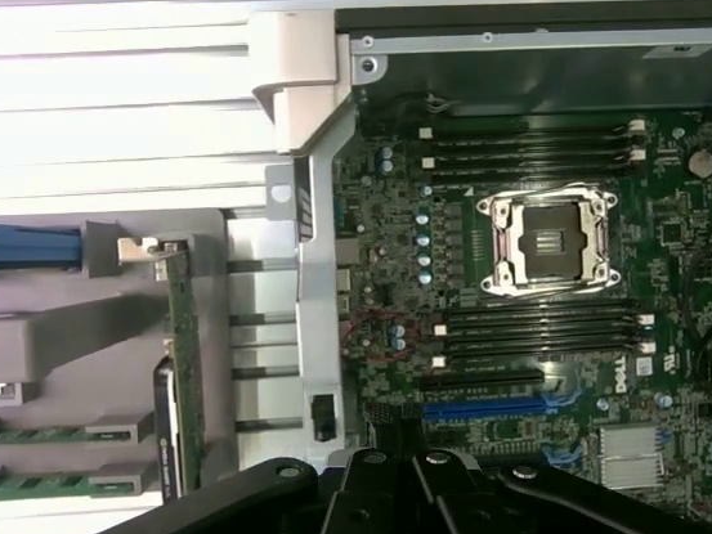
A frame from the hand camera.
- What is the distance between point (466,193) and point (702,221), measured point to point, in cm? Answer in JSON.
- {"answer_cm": 17.5}
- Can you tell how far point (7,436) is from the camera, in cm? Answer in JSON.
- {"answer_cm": 36.1}
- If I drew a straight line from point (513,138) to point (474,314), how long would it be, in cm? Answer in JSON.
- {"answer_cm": 12.8}
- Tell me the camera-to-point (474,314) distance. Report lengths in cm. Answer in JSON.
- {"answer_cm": 35.9}
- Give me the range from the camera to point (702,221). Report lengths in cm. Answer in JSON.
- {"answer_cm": 35.7}
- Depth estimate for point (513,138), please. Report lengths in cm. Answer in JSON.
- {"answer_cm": 35.3}
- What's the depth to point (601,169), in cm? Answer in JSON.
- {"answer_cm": 35.3}
